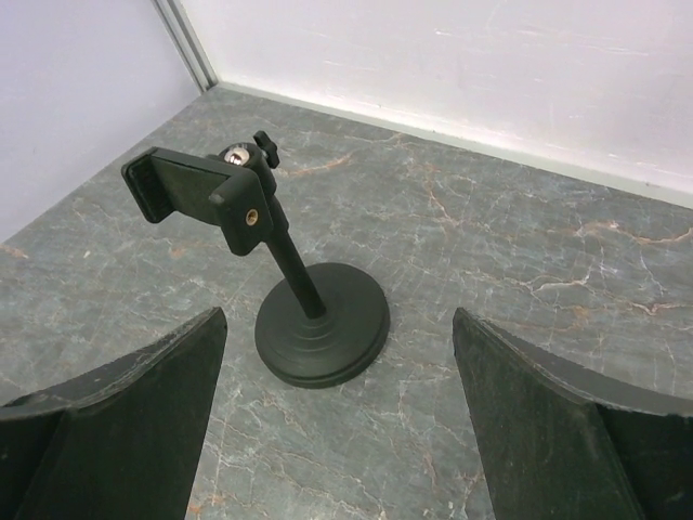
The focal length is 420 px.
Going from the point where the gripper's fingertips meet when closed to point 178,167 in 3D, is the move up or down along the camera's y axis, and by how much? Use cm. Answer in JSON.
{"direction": "up", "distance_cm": 6.5}

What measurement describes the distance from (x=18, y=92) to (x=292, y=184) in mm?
416

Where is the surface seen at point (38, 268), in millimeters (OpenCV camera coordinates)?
(-365, 9, 500)

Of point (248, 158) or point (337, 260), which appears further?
point (337, 260)

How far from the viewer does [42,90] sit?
586mm

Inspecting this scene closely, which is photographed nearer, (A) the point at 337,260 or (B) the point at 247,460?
(B) the point at 247,460

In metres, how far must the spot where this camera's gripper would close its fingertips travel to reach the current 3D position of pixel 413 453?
0.17

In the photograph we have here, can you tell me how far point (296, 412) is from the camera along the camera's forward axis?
0.31 meters

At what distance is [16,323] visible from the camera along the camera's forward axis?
17.57 inches

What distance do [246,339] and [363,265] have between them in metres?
0.12

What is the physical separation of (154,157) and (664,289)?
347 mm

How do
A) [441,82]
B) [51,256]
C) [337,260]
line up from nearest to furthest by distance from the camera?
[337,260] → [441,82] → [51,256]

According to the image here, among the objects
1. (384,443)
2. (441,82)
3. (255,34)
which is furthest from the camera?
(255,34)

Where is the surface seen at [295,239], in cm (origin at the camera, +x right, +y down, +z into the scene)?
(-5.0, -2.1, 42.6)

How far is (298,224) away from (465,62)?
0.23m

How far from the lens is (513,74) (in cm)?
39.7

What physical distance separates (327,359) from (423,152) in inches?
10.30

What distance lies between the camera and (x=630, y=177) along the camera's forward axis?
38.4 cm

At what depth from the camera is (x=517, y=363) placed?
3.81 inches

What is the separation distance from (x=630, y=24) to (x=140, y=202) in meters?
0.36

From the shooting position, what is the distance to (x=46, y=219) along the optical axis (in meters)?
0.56

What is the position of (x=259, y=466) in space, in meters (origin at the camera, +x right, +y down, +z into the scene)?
(-0.059, 0.143, 0.294)

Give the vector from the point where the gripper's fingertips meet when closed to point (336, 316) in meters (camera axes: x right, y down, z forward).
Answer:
(-0.005, 0.023, 0.185)

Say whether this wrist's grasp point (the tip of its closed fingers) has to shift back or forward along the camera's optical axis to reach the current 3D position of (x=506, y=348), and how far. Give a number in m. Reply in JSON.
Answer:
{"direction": "back", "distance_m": 0.044}

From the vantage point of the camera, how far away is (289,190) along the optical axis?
0.48 m

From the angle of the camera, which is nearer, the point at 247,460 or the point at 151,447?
the point at 151,447

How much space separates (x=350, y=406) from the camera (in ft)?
1.00
